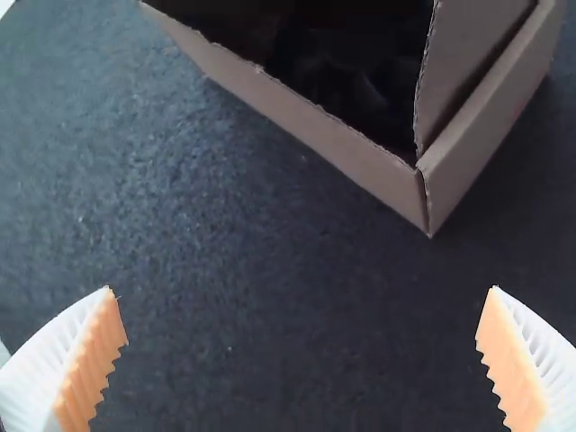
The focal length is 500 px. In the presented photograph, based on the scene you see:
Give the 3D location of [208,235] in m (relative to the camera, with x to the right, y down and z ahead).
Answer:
(-0.049, 0.005, 0.279)

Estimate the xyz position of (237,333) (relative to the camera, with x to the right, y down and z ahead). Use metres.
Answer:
(-0.031, 0.057, 0.259)

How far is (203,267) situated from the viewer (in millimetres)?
274

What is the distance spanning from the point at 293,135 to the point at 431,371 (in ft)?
0.487

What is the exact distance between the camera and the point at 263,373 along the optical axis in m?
0.249

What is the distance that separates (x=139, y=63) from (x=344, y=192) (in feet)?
0.619

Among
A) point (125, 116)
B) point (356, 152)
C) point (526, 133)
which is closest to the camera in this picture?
point (356, 152)

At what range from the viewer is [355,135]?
174 millimetres

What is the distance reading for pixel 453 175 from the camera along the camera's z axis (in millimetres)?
191

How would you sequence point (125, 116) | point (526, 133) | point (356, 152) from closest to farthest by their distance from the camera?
1. point (356, 152)
2. point (526, 133)
3. point (125, 116)

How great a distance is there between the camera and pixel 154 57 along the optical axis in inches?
13.05

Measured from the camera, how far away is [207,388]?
254 millimetres

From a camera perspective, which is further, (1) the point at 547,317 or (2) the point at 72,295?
(2) the point at 72,295

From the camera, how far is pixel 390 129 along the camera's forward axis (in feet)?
0.824

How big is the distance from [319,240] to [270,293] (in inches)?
1.49

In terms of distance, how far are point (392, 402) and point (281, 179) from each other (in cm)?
13.5

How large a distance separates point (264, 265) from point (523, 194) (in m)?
0.145

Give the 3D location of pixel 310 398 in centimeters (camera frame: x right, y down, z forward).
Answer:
(0.8, 8.7, 23.9)

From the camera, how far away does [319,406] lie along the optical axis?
0.776 feet

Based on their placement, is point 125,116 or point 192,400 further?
point 125,116

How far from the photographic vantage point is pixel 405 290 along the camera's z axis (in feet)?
0.794

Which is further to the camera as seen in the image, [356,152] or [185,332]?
[185,332]

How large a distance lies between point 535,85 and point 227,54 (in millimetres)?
168
